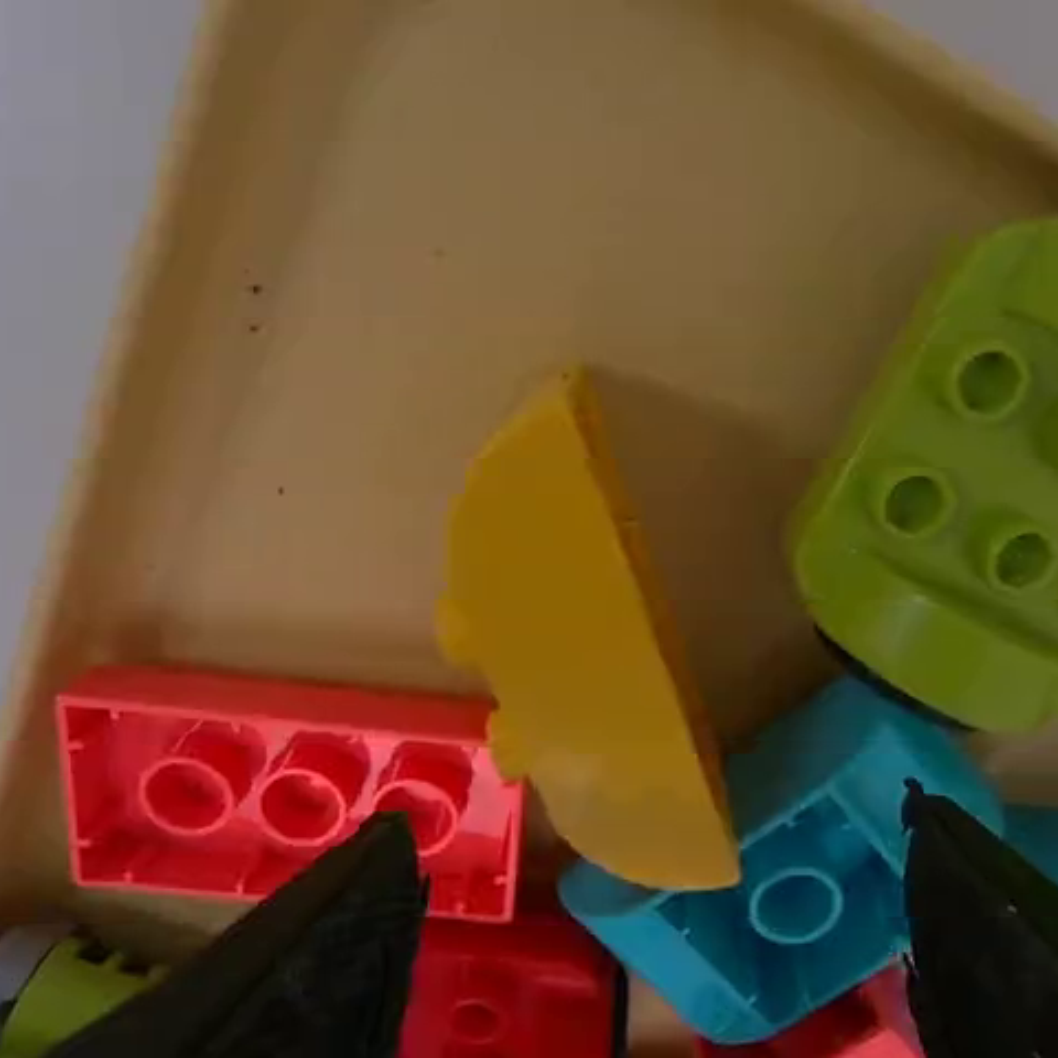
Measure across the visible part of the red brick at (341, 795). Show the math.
Physical size: about 6.3 cm
Opposite edges: (61, 771), (524, 812)
Size in pixels = sqrt((524 - 61)^2 + (812 - 771)^2) = 465 px
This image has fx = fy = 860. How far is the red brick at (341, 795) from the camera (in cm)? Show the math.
Depth = focal length * physical size / size in pixels = 860 * 6.3 / 465 = 11.7 cm
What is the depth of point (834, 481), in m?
0.108
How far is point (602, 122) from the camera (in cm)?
10.8
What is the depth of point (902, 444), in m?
0.103
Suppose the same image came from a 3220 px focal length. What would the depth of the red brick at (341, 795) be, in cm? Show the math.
Depth = focal length * physical size / size in pixels = 3220 * 6.3 / 465 = 43.6 cm
